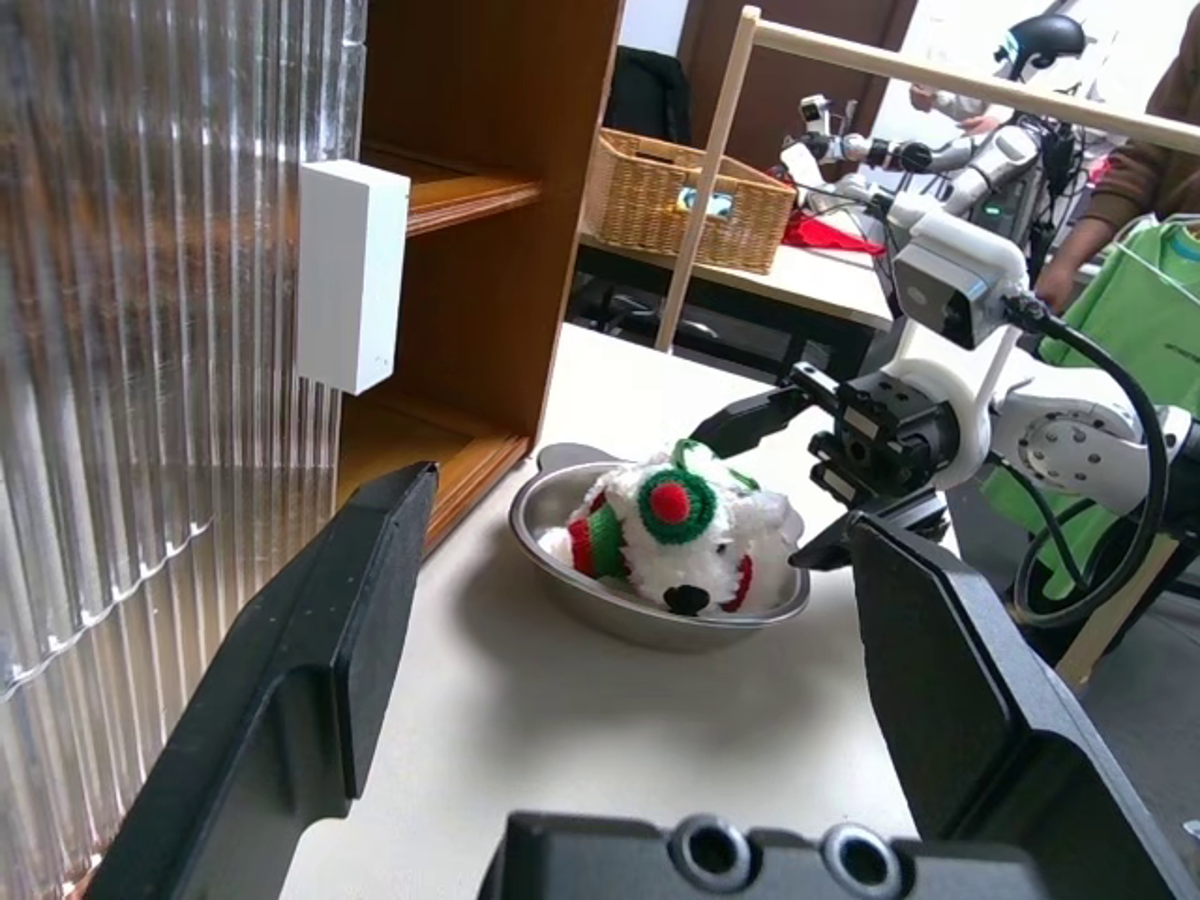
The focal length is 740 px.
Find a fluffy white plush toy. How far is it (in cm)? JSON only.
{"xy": [702, 542], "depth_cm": 31.9}
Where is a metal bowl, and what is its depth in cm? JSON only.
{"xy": [572, 467], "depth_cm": 39.7}
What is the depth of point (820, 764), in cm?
30.5
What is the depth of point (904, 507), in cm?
33.8
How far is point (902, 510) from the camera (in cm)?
34.0
